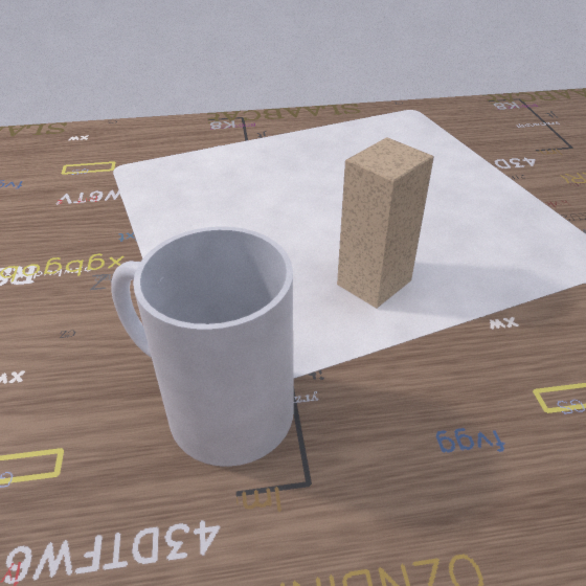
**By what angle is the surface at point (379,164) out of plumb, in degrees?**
90 degrees

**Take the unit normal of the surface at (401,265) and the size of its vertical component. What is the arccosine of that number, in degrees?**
90 degrees

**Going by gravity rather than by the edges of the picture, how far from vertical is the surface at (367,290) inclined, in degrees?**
0 degrees

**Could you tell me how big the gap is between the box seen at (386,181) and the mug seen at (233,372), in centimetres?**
9 cm

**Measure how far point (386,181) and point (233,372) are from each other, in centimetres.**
15 cm

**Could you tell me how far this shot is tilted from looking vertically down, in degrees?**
48 degrees

